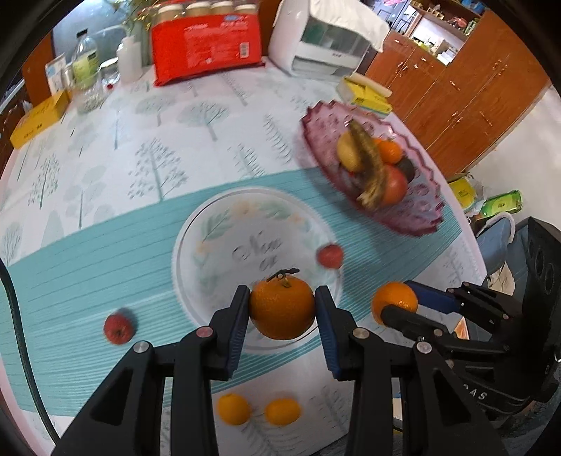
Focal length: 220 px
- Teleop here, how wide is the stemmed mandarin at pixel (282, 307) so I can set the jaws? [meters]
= 0.037
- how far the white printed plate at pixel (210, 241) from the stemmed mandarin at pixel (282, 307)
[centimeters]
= 15.6
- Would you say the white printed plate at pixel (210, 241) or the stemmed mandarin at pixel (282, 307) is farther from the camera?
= white printed plate
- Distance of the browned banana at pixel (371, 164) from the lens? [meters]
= 0.265
